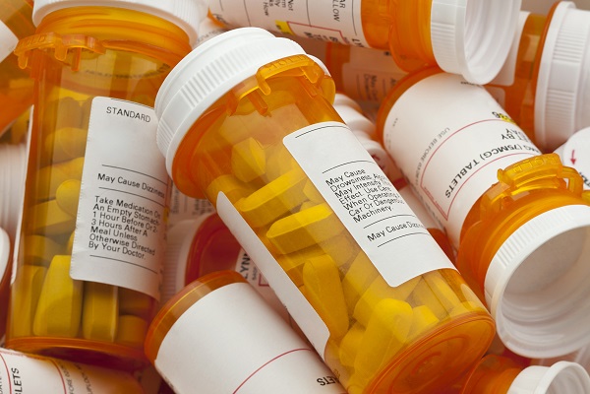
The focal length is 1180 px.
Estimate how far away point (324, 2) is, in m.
0.293
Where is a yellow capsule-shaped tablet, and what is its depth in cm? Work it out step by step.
Pixel: (325, 294)
Edges: (314, 257), (341, 337)
Apparent span = sqrt((341 - 314)^2 + (337 - 257)^2) = 84 px
Physical span: about 1.7 cm
Depth = focal length * physical span / apparent span = 1180 * 1.7 / 84 = 23.9 cm
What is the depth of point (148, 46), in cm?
27.0
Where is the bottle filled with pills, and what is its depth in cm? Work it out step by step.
Pixel: (318, 214)
Edges: (194, 51), (447, 382)
Apparent span = sqrt((447 - 194)^2 + (382 - 51)^2) = 417 px
Physical span: about 8.7 cm
Depth = focal length * physical span / apparent span = 1180 * 8.7 / 417 = 24.6 cm
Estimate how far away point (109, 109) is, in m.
0.266
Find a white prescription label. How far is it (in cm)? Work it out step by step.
Pixel: (121, 200)
Edges: (121, 285), (123, 101)
Apparent span = sqrt((123 - 121)^2 + (285 - 101)^2) = 184 px
Physical span: about 4.1 cm
Depth = focal length * physical span / apparent span = 1180 * 4.1 / 184 = 26.3 cm
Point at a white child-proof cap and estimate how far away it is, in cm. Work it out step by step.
Pixel: (211, 79)
Edges: (156, 140), (266, 32)
Apparent span = sqrt((266 - 156)^2 + (140 - 32)^2) = 154 px
Physical span: about 3.3 cm
Depth = focal length * physical span / apparent span = 1180 * 3.3 / 154 = 25.3 cm
